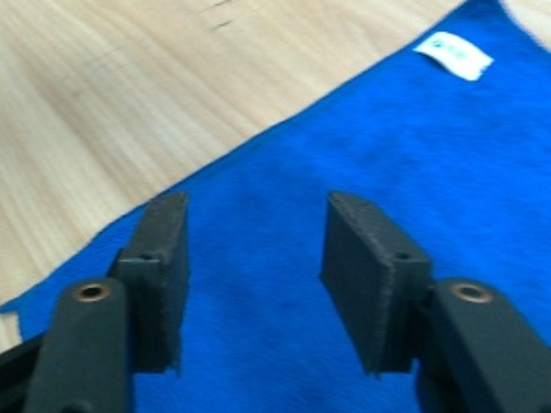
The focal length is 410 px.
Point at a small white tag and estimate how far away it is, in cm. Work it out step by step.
Location: (464, 60)
Edge pixels: (428, 38), (483, 71)
Span in the image = sqrt((483 - 428)**2 + (71 - 38)**2) = 64 px
Real span ~ 3.5 cm
Depth = focal length * real span / span in the image = 410 * 3.5 / 64 = 22.4 cm
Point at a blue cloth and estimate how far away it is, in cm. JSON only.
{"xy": [484, 157], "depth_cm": 19.0}
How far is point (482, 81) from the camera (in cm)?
21.8
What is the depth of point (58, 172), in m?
0.199
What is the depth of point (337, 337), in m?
0.149
